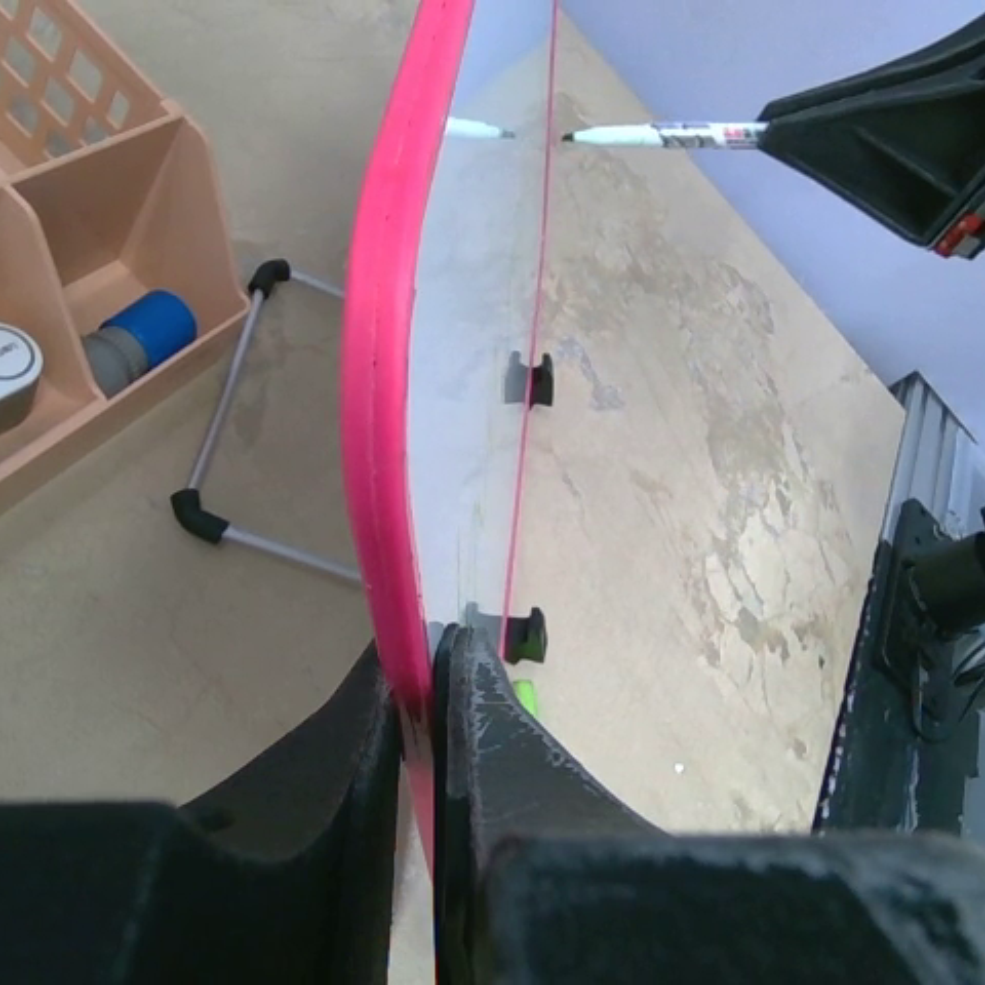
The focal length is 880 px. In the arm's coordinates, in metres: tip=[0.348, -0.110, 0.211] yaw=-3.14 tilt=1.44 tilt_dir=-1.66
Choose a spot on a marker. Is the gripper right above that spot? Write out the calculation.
Marker: at (649, 134)
Where the gripper would land: (129, 857)
Gap right in the image: about 0.110 m
Gap up in the image: about 0.270 m
Image right, in the arm's axes = (cos(yaw), sin(yaw)) = (cos(-3.14), sin(-3.14)) = (-1.000, -0.002)
Image up, in the arm's axes = (-sin(yaw), cos(yaw)) = (0.002, -1.000)
Move = gap right * image right + gap up * image up = 0.110 * (-1.000, -0.002) + 0.270 * (0.002, -1.000) = (-0.109, -0.270) m
Target = tip + move = (0.348, -0.110) + (-0.109, -0.270) = (0.239, -0.380) m
Length of the move = sqrt((-0.109)^2 + (-0.270)^2) = 0.291 m
Lined up (within 0.02 m)? 0.291 >= 0.02, so no
